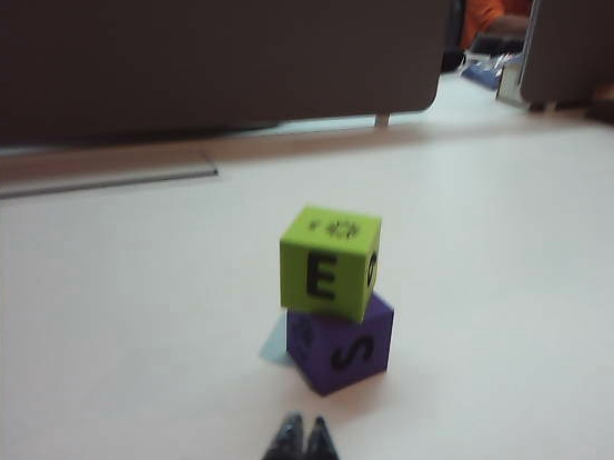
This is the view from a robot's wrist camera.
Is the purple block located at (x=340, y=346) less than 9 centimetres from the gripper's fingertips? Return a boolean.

False

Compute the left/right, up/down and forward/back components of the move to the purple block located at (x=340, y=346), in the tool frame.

0.2 centimetres left, 12.4 centimetres down, 16.4 centimetres forward

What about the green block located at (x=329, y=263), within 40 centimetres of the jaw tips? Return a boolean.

True

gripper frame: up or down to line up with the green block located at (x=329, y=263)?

Down

